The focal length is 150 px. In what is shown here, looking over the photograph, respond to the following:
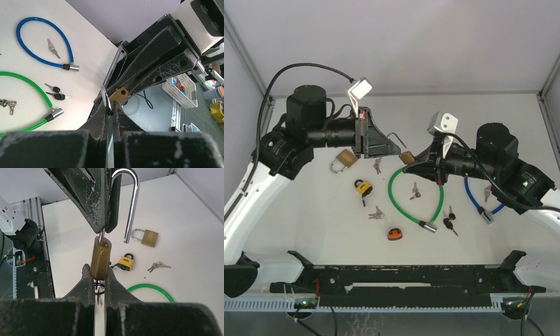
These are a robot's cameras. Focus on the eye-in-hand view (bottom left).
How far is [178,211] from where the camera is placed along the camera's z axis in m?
0.675

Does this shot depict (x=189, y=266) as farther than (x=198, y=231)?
No

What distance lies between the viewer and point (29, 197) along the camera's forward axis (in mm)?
701

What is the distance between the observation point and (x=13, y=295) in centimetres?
47.0

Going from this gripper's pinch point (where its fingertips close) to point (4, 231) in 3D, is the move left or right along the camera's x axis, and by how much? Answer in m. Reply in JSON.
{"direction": "left", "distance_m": 0.305}

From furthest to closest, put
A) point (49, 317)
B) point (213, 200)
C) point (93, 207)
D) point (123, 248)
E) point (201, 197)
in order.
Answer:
1. point (201, 197)
2. point (213, 200)
3. point (123, 248)
4. point (93, 207)
5. point (49, 317)

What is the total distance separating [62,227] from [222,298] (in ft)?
2.025

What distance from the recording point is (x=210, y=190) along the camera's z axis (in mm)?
680

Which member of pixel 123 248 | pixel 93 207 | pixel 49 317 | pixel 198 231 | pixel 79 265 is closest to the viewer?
pixel 49 317

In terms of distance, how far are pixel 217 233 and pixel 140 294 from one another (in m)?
0.405

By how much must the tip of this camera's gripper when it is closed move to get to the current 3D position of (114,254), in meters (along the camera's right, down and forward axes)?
(0.019, -0.006, 0.409)

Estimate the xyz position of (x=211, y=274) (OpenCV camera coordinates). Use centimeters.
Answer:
(33.3, 7.7, 52.7)

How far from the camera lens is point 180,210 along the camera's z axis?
26.76 inches

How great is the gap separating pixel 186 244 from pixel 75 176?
0.564 metres

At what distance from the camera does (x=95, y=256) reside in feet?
0.370

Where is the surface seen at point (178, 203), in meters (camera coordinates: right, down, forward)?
(0.300, -0.219, 0.700)

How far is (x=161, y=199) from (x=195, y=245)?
26.7 centimetres

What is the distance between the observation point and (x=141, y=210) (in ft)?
2.211

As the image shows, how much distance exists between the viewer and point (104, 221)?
0.361 feet

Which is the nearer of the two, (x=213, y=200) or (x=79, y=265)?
(x=79, y=265)

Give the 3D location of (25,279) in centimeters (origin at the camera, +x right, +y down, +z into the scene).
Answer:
(-29.6, 9.3, 49.9)

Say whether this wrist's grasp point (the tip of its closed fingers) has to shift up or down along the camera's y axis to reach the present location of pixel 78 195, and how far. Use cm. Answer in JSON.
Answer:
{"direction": "up", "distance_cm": 6.1}

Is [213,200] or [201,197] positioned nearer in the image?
[213,200]

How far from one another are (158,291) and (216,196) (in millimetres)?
496

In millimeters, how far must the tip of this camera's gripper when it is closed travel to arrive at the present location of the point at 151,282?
395

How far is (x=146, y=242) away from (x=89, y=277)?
490 mm

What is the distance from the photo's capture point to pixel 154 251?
569 mm
